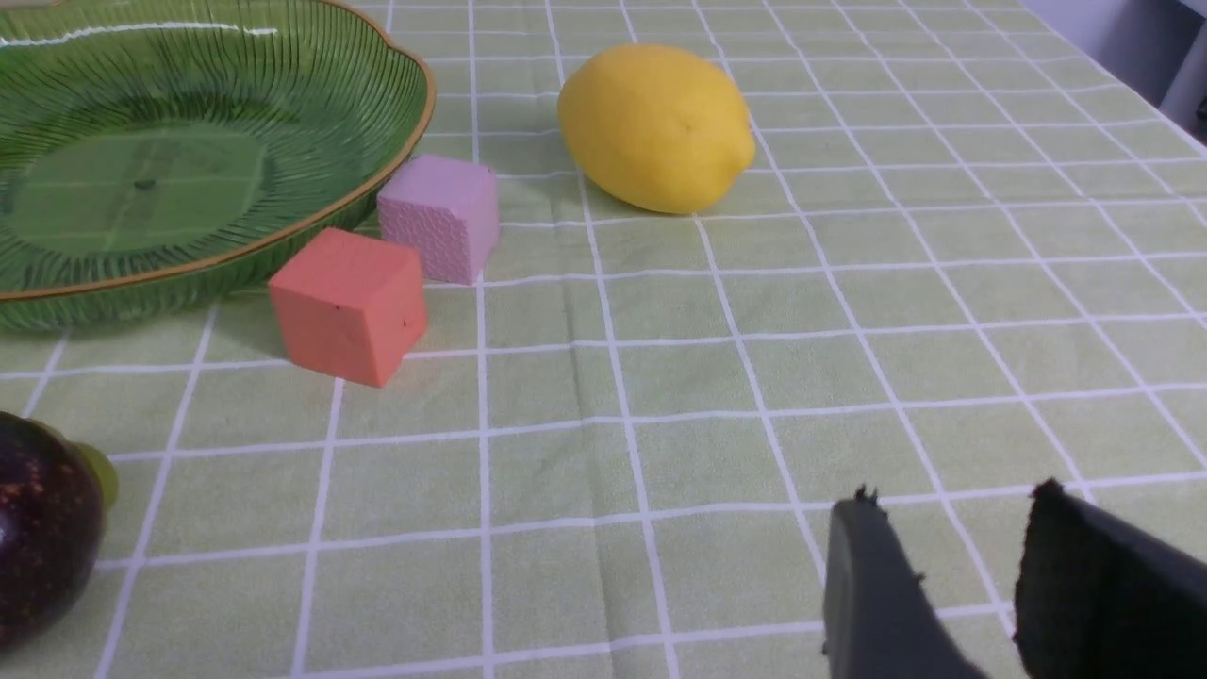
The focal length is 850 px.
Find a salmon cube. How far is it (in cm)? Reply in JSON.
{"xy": [347, 307], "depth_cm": 27.5}
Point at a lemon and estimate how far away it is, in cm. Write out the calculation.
Position in the image: (656, 126)
Opposite edges: (584, 64), (730, 188)
Size in pixels = sqrt((730 - 584)**2 + (188 - 64)**2) = 192 px
True size ~ 8.3 cm
Distance = focal length * true size / size in pixels = 850 * 8.3 / 192 = 36.7 cm
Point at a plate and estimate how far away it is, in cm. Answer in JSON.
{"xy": [283, 124], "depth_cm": 41.9}
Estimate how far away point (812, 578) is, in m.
0.26
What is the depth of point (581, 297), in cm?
34.4
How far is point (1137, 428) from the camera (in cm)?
31.3
